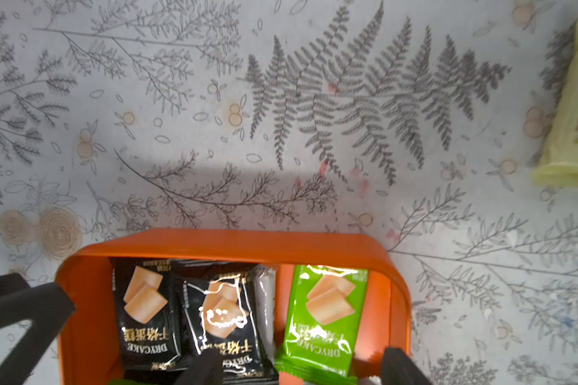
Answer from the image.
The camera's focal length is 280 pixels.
If this image were shown on a transparent display and viewed from its front, is the black packet at pixel (151, 341) to the left or right of the green packet at pixel (328, 290)?
left
When packing items in order from the camera's right side to its left side, would the gripper be packed after the black packet at pixel (151, 341)?
no
Pushing it toward the image centre, which direction does the orange storage box at pixel (89, 346) go: left or right?
right
